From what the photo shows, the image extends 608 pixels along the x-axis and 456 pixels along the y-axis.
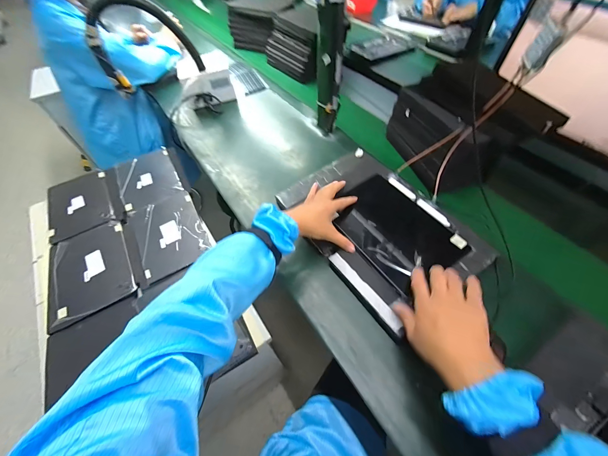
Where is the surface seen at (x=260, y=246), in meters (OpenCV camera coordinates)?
(-0.067, 0.028, 0.405)

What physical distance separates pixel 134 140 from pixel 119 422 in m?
1.152

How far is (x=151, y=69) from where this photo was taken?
0.907 meters

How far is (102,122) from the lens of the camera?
0.995 meters

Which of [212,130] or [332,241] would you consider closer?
[332,241]

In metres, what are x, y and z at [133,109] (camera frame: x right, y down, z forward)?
(-0.680, -0.471, 1.047)

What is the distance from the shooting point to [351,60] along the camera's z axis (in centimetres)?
110.0

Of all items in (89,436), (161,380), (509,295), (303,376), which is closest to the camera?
(89,436)

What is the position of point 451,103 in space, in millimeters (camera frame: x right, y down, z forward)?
(320, -269, 569)

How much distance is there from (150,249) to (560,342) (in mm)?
840

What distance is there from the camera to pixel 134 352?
0.265m

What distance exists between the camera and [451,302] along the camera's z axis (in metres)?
0.365

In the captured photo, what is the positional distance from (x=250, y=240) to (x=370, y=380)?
29.5cm

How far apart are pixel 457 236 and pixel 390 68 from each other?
891 millimetres

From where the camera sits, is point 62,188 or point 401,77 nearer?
point 62,188

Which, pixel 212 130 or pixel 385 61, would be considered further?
pixel 385 61

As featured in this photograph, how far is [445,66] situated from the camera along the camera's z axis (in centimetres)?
56.7

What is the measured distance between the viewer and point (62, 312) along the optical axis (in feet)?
1.915

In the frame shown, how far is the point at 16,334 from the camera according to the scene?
1.153 m

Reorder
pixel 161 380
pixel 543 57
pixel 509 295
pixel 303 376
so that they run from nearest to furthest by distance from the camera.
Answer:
pixel 161 380, pixel 543 57, pixel 509 295, pixel 303 376

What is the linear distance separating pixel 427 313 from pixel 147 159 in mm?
958

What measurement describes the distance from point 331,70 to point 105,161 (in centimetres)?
94.5

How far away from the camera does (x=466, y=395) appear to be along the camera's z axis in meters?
0.286
